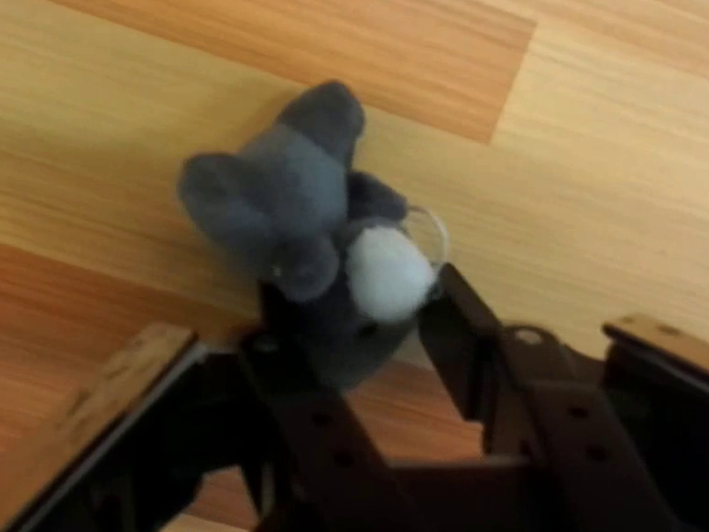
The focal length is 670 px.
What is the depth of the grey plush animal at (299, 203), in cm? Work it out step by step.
Actual size ≈ 3.2 cm
Opposite edges: (260, 135), (338, 270)
Size in pixels = √((338 − 260)² + (270 − 135)²) = 156 px
Depth = focal length × actual size / size in pixels = 670 × 3.2 / 156 = 13.7 cm
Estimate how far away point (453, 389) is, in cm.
10.3
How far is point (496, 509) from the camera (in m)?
0.086
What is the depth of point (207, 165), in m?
0.136
